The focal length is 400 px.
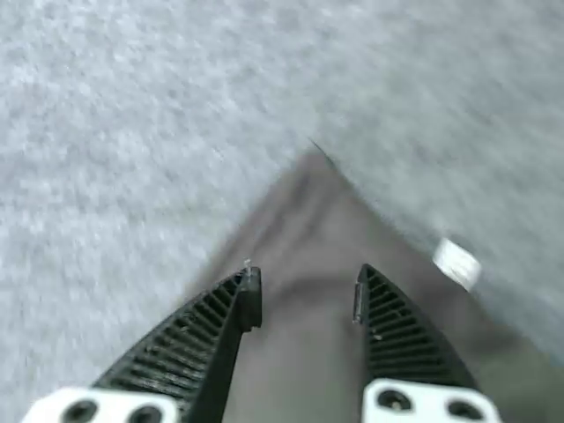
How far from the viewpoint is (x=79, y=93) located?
0.517 ft

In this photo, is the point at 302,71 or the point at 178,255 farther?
the point at 178,255

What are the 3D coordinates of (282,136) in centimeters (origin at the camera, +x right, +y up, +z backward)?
(0.4, 2.8, -15.8)

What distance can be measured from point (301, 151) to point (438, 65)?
2.31 inches

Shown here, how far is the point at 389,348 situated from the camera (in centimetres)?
9.1

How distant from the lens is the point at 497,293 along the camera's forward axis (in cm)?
17.2

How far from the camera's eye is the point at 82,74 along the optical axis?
0.155 m

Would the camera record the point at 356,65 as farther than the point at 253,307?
Yes

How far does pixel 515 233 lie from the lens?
16.5 cm

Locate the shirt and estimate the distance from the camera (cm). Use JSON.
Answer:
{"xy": [308, 229], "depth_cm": 16.9}

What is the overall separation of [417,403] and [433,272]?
10.4 cm

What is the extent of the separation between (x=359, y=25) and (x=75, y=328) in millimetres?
178

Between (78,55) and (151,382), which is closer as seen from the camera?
(151,382)

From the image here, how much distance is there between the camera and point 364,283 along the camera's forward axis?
0.116m

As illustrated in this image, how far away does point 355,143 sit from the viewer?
0.158 metres

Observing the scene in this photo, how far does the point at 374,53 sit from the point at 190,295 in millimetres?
126

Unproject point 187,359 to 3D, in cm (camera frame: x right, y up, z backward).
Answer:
(-1.9, -3.4, -8.9)

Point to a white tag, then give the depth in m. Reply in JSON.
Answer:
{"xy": [456, 263], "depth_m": 0.169}

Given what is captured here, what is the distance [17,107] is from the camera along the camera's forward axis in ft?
0.526
